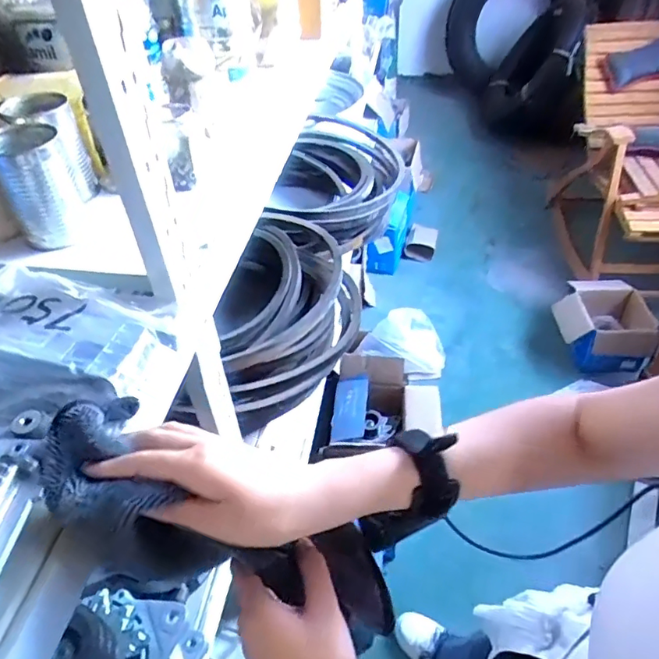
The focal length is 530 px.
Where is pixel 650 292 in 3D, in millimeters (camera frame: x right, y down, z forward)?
(1078, -123, 1774)

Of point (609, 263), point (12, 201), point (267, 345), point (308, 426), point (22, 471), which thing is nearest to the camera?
point (22, 471)

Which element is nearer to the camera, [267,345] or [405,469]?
[405,469]

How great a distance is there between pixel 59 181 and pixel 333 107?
3.846ft

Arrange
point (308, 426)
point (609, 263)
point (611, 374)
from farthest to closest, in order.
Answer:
point (609, 263) > point (611, 374) > point (308, 426)

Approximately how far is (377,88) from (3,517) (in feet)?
6.772

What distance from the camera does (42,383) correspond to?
0.400 m

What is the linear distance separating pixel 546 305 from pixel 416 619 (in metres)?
1.349

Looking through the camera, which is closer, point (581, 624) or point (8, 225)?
point (581, 624)

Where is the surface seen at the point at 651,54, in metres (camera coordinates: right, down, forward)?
(1.252, -1.067, 2.050)

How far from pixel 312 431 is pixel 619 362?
1152 mm

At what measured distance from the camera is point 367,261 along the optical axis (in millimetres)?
2193

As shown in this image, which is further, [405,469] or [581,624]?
[581,624]

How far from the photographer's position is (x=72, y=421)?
1.081 feet

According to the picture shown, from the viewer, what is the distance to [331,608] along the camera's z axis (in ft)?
1.132

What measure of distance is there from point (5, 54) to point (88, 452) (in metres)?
0.674

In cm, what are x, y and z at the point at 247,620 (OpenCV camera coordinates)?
(-5.3, 18.8, 34.2)

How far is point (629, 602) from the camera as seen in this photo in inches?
9.89

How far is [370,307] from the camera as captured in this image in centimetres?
210.7

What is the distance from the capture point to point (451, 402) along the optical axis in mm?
1889

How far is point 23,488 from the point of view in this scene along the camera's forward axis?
31.9cm

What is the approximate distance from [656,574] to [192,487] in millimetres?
246

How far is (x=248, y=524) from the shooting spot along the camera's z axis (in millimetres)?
318
